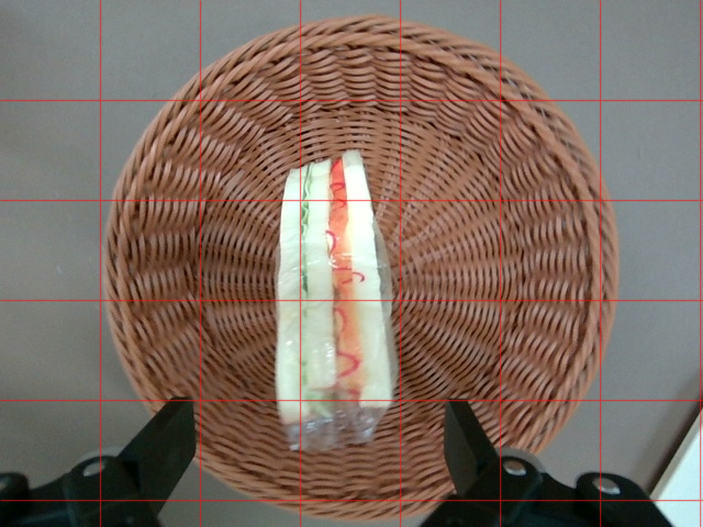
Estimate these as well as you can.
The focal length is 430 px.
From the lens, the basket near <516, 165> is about 25.2 centimeters away.
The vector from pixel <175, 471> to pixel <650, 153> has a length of 32.6 centimeters.
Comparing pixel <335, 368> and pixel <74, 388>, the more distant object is pixel <74, 388>.
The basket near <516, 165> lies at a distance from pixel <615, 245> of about 7.0 centimeters.
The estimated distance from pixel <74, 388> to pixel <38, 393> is 2.7 centimeters.
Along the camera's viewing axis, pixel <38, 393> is 31.4 centimeters out.
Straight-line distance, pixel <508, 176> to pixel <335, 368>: 16.4 centimeters.
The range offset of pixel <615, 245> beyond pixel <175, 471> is 10.1 centimeters.
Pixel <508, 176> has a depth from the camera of 26.2 centimeters.
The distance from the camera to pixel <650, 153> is 28.1 centimeters.
